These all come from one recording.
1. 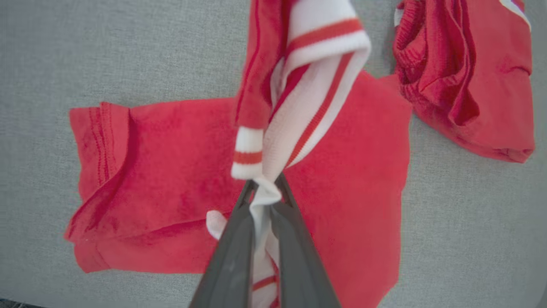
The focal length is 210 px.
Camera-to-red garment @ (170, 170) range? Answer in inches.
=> 6in
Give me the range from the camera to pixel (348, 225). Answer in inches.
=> 6in
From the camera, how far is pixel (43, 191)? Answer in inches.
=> 7in
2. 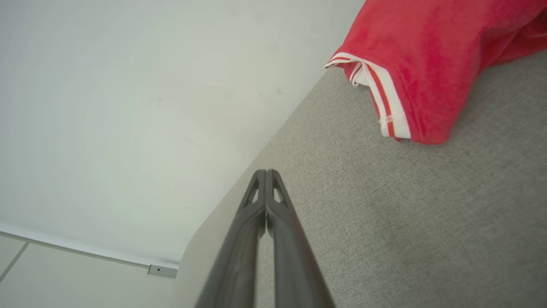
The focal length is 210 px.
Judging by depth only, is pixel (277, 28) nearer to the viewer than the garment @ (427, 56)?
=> no
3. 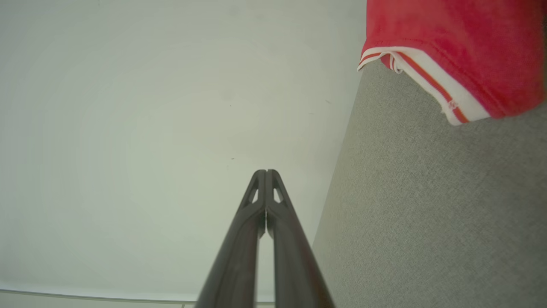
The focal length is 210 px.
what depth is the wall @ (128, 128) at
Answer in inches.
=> 21in
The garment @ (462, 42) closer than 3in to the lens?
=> no
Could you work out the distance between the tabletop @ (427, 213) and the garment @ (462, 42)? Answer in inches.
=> 5in
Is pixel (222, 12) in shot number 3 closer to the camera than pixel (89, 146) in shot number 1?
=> no
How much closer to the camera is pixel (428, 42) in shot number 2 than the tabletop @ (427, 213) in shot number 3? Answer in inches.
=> 2in
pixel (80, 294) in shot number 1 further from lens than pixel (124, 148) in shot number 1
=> yes
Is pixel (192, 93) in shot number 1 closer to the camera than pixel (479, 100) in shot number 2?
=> no
